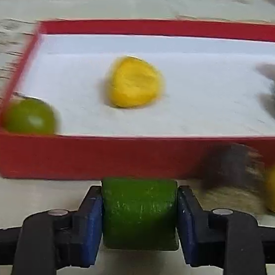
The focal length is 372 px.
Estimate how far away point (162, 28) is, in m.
0.36
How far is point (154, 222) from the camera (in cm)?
12.9
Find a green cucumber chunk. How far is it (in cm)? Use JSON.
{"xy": [137, 214], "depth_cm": 12.9}
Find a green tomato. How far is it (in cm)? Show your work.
Pixel: (29, 116)
Opposite edges: (3, 114), (57, 118)
Size in the image = √((57 - 3)² + (118 - 114)²) = 54 px
Actual size ≈ 3.3 cm
Depth = focal length × actual size / size in the image = 372 × 3.3 / 54 = 22.7 cm
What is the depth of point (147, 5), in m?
0.53
